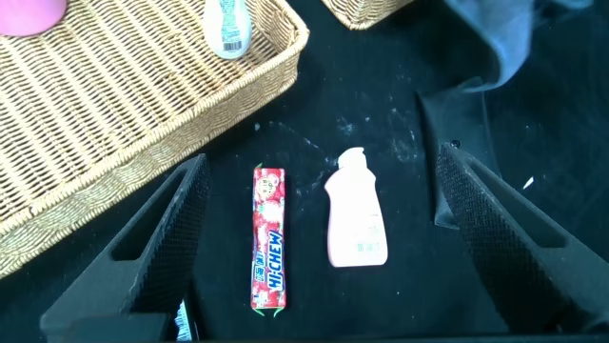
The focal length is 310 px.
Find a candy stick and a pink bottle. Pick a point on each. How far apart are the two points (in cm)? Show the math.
Candy stick: pixel (269, 237), depth ~ 27.7 cm
Pink bottle: pixel (355, 224), depth ~ 28.1 cm
Offset across the image ~ 7.9 cm
Depth offset = 28.1 - 27.7 = 0.4 cm
Straight-line distance = sqrt(offset across the image**2 + depth offset**2) = sqrt(7.9**2 + 0.4**2) = 7.9 cm
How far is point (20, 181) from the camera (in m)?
0.27
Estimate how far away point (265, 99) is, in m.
0.33
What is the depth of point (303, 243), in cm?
29.8
